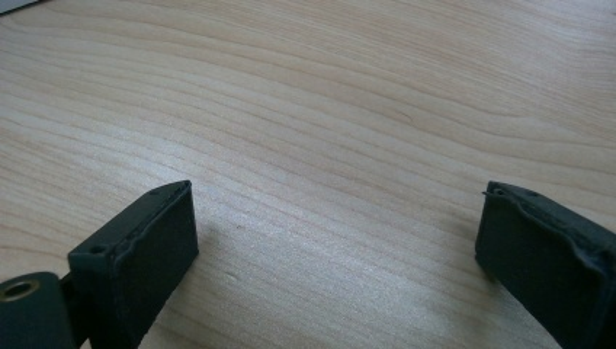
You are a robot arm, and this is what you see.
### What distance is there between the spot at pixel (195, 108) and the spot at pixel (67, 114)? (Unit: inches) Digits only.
2.0

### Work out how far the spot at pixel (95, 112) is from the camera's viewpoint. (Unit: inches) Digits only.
4.9

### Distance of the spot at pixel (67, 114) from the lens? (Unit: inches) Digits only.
4.9

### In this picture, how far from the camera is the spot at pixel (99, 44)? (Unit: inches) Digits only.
5.6

